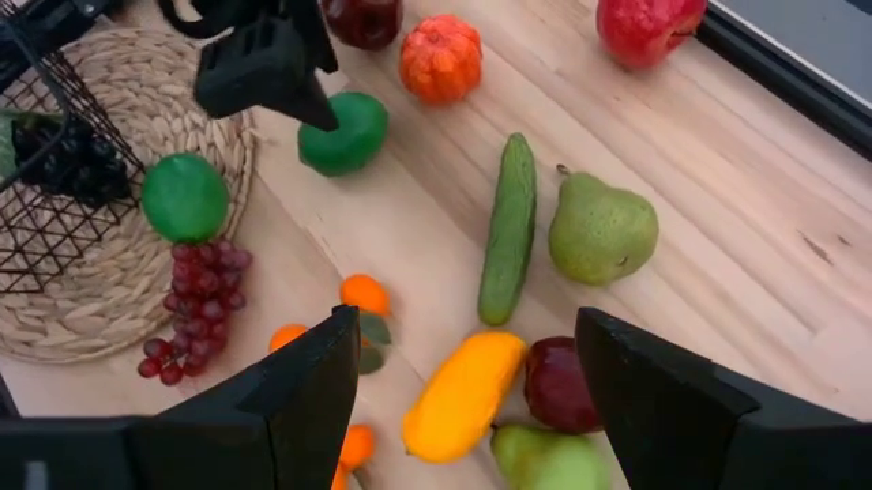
Left/right direction to push the pear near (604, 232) to the yellow squash: left.
Considering only the image's vertical axis, the way the yellow squash lies from the pear is down.
Toward the yellow squash, the cucumber must move in the image in this vertical direction: down.
The answer for where the pear is vertically in the image relative to the dark red apple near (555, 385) is up.
